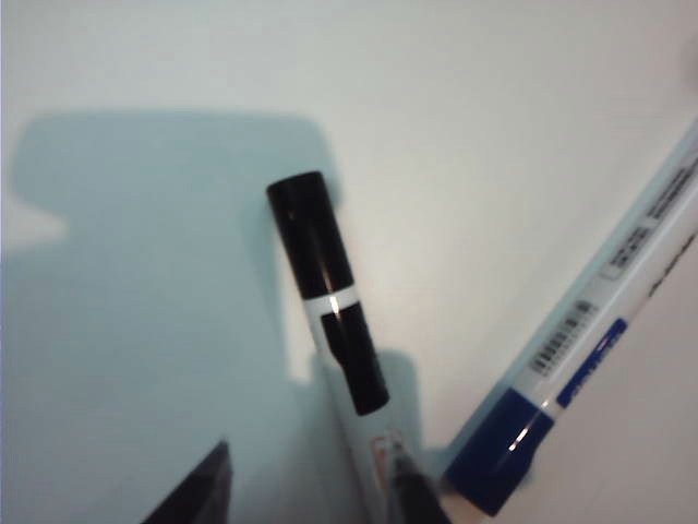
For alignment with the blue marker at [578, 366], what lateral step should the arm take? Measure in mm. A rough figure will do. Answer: 68 millimetres to the right
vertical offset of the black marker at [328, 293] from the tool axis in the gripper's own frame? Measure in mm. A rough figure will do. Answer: 12 millimetres up
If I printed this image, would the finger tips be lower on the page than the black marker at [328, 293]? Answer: yes
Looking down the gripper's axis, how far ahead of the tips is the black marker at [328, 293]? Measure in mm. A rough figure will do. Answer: 42 millimetres
